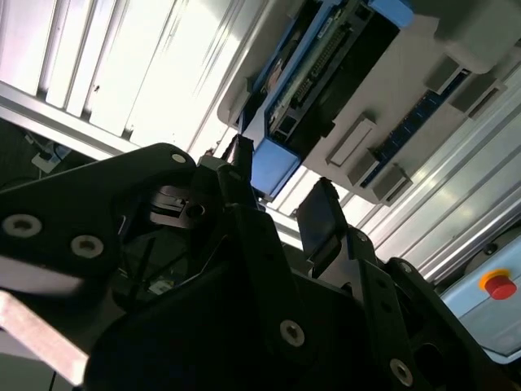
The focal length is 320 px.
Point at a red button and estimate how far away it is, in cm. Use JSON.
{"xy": [500, 287], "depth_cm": 37.0}
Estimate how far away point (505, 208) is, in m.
0.38
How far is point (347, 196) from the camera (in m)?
0.37
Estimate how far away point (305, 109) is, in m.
0.15
